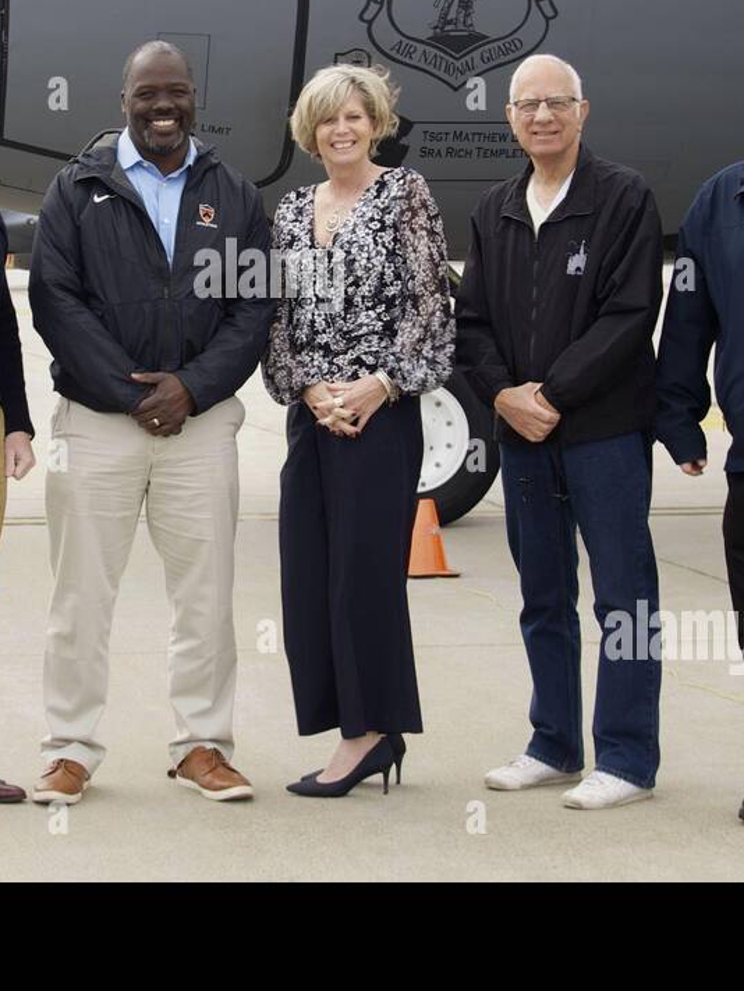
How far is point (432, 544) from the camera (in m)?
8.344
